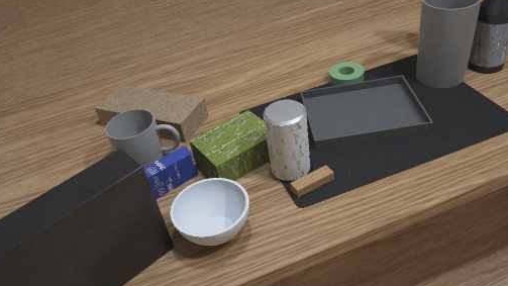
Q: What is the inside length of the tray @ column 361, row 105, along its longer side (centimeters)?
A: 19.9
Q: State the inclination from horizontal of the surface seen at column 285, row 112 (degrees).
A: 0
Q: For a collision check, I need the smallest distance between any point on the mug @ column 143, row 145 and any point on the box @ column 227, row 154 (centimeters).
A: 2.7
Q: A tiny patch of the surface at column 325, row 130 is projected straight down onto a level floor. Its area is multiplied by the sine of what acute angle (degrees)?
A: 90
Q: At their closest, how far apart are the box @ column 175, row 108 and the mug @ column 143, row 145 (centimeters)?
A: 2.2
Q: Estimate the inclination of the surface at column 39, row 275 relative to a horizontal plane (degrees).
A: 90
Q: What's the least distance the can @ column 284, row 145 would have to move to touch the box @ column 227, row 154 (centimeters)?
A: 0.9
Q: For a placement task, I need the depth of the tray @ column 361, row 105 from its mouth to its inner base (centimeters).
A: 1.6
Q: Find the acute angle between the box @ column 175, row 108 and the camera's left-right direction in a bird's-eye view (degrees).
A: 25
